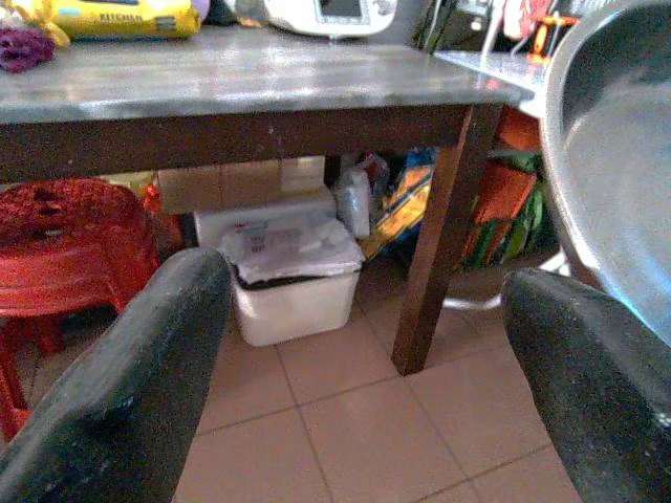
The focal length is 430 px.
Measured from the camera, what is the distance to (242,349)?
3.502ft

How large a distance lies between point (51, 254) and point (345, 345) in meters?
0.69

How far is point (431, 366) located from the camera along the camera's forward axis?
107.2 centimetres

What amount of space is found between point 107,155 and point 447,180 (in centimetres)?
51.8

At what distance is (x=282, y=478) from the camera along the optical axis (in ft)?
2.73

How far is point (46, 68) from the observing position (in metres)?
0.53

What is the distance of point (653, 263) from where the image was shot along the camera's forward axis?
13.5 cm

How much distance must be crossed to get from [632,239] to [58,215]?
0.80m

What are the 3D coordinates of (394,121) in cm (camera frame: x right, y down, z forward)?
(7.8, -18.1, 59.5)

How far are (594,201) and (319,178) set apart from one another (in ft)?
3.44

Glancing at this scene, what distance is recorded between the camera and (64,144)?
0.45 m

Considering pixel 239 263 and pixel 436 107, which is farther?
pixel 239 263

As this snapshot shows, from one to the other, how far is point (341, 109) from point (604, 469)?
0.53 meters

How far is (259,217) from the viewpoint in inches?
42.50

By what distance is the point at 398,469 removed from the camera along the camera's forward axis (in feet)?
2.83

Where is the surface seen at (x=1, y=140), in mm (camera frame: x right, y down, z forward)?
(-339, -110, 426)

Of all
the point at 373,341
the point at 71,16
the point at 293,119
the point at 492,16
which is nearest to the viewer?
the point at 293,119

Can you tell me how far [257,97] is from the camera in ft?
1.60

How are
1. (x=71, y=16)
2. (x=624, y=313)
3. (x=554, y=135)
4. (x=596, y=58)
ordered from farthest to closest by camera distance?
(x=71, y=16), (x=596, y=58), (x=554, y=135), (x=624, y=313)

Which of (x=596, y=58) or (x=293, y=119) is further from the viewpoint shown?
(x=293, y=119)

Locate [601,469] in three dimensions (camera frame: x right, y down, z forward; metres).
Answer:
(0.042, 0.035, 0.067)

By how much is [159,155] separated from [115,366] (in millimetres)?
500

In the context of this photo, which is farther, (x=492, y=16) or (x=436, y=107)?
(x=492, y=16)
